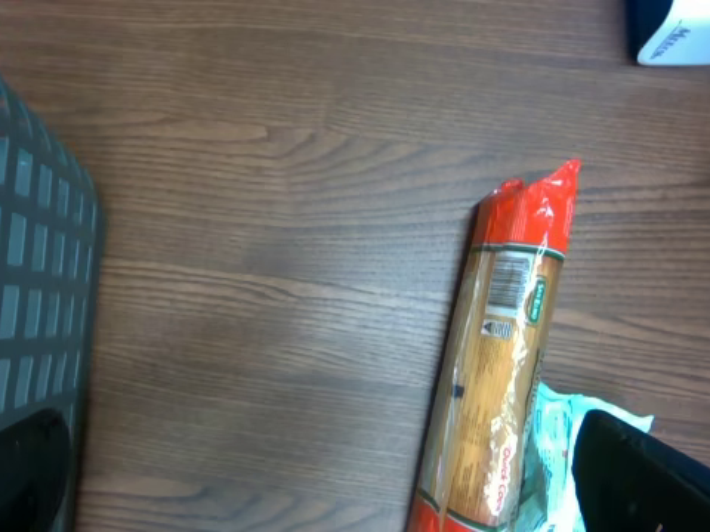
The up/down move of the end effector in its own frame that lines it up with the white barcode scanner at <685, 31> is 74mm up.
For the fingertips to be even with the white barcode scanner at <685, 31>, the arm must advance 325mm.
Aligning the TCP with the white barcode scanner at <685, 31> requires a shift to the right.
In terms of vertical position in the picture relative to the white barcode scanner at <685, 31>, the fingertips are further down.
